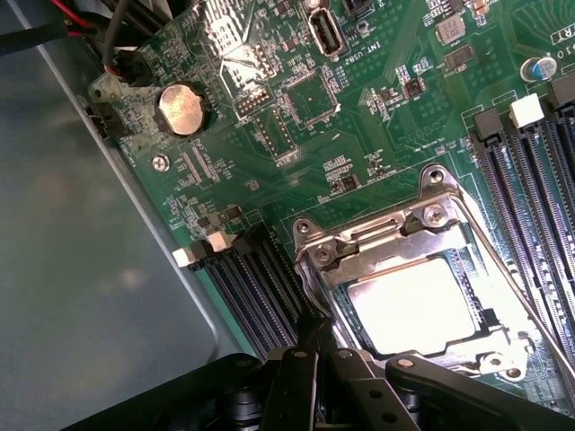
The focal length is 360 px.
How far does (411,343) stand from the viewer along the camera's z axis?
152mm

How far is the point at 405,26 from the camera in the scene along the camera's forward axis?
117mm

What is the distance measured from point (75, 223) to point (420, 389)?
13.1 centimetres

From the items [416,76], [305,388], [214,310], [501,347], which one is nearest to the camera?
[305,388]

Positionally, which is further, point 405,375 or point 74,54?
point 74,54

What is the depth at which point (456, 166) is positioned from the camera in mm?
129

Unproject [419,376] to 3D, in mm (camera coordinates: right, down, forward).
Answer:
(34, 41, 91)

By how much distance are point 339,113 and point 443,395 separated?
0.319 ft

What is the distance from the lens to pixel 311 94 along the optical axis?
133 mm

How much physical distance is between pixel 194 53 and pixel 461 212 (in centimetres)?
12.0

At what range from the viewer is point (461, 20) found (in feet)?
0.369

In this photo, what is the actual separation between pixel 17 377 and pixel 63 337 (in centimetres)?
1.7

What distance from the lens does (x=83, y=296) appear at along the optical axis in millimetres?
127

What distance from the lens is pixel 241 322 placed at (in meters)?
0.179

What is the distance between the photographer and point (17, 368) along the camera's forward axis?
0.102 meters

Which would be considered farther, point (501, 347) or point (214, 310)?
point (214, 310)

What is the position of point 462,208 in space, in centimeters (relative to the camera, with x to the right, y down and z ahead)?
(6.5, -0.4, 13.0)

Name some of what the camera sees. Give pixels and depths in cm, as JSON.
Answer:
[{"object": "round silver coin battery", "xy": [181, 109], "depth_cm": 14.3}, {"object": "socket", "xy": [441, 221], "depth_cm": 13.1}]
